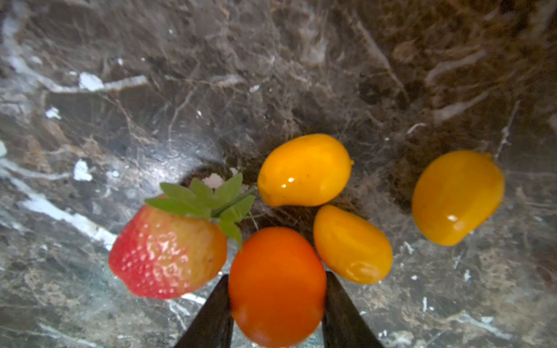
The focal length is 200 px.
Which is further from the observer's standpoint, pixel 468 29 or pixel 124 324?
pixel 124 324

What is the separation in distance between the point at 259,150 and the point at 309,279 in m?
0.06

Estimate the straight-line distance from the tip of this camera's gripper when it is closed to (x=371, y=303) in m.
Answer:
0.06

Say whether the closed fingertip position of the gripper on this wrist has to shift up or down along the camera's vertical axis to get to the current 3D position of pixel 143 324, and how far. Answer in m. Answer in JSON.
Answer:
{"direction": "down", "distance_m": 0.038}

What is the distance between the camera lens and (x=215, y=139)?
88 mm

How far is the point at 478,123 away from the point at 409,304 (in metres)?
0.10

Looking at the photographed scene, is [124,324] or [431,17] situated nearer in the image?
[431,17]

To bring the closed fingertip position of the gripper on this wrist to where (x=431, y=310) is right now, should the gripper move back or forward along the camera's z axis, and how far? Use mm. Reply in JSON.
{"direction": "forward", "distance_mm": 22}

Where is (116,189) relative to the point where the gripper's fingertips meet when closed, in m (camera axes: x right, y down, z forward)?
(-0.078, -0.042, 0.001)

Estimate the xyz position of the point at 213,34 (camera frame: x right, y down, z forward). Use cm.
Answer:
(-2.5, -5.1, 7.7)

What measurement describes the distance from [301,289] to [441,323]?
111mm

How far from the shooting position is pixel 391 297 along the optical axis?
0.373 feet

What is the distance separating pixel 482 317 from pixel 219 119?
185 millimetres

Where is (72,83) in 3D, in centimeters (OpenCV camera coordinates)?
(-8.7, -3.5, 8.2)

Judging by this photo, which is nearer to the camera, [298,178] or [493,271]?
[298,178]

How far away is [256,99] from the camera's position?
84 millimetres

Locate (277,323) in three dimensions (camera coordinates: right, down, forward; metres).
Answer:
(0.000, 0.053, 0.072)

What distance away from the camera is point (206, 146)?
3.52 inches

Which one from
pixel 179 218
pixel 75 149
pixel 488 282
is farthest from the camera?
pixel 488 282

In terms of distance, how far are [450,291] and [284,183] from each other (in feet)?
0.39

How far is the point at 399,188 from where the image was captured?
3.73 inches

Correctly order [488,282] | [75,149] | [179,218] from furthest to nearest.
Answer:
[488,282]
[75,149]
[179,218]

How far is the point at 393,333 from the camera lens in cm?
12.2

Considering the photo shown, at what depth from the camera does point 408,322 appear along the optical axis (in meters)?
0.12

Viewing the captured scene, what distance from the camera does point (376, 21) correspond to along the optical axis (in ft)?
0.25

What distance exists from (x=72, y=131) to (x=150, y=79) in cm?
4.4

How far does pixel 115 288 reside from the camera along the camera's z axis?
112 millimetres
